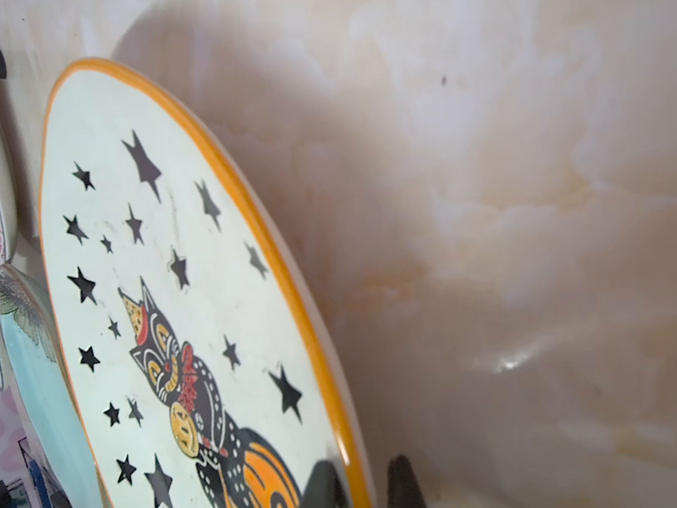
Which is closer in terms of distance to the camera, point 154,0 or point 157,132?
point 157,132

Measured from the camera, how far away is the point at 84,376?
0.686 feet

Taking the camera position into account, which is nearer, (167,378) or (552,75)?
(552,75)

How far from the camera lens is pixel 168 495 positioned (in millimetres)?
186

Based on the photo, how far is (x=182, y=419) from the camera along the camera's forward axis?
0.168 m

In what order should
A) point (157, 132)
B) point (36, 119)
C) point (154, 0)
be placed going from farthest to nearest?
point (36, 119), point (154, 0), point (157, 132)

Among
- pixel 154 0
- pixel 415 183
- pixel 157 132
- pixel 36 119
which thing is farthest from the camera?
pixel 36 119

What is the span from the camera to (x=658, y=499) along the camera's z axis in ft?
0.224

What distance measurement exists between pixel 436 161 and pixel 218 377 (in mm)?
103

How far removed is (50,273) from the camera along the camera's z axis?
0.201m

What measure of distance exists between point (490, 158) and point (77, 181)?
0.158 meters

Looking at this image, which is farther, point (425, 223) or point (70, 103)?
point (70, 103)

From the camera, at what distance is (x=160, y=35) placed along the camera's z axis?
0.137 m

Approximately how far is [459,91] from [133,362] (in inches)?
6.96

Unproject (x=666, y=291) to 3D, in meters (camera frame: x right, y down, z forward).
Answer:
(0.051, 0.005, 0.060)

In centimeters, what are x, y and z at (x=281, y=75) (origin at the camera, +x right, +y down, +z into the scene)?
(-1.4, -4.2, 10.3)

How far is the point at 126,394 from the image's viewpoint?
197mm

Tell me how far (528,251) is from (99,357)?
0.662ft

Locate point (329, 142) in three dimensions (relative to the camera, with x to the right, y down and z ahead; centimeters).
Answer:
(-0.2, -2.5, 9.7)

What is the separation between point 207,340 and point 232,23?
9.3 centimetres

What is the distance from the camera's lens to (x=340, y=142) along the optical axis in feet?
0.312

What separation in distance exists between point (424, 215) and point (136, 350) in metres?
0.152

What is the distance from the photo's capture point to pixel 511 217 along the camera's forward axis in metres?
0.073
